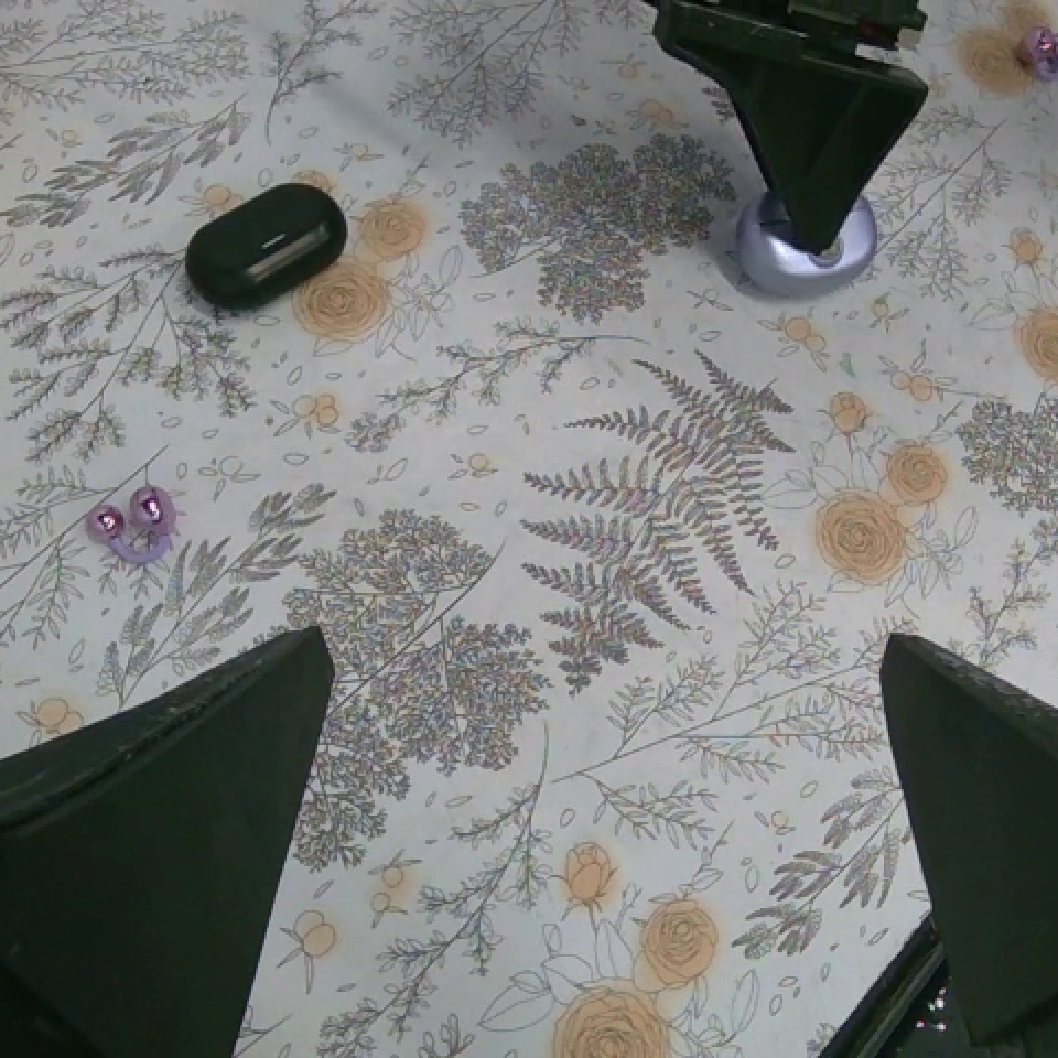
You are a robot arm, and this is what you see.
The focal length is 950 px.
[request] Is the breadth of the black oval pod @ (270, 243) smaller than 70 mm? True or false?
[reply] True
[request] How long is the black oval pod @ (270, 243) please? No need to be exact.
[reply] About 64 mm
